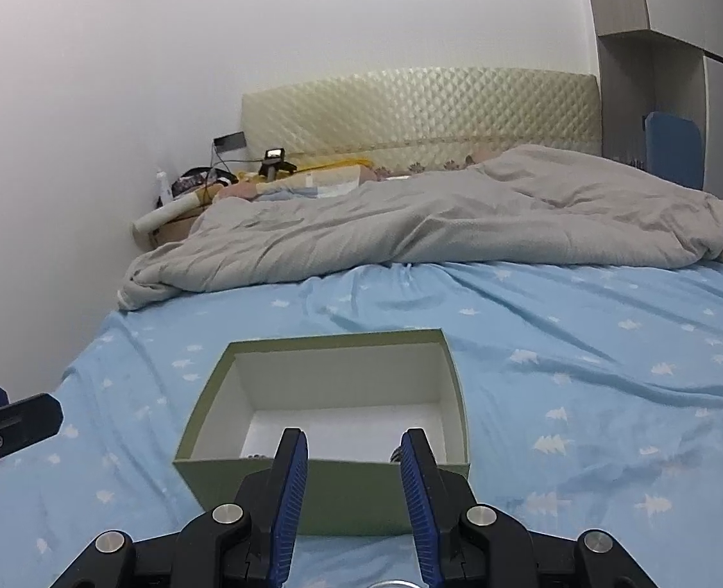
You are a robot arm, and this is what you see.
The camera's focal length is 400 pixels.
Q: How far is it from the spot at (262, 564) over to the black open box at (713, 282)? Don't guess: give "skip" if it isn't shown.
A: skip
